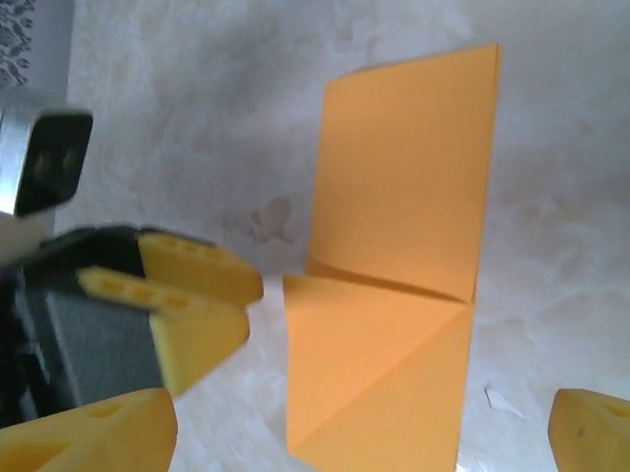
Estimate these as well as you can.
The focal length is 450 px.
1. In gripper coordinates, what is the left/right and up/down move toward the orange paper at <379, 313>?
You'd move 0.8 centimetres to the right and 4.2 centimetres down.
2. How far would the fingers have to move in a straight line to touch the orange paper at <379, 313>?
It measures 10.7 centimetres.
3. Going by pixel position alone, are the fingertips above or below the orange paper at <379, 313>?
The fingertips appear below the orange paper at <379, 313> in the photo.
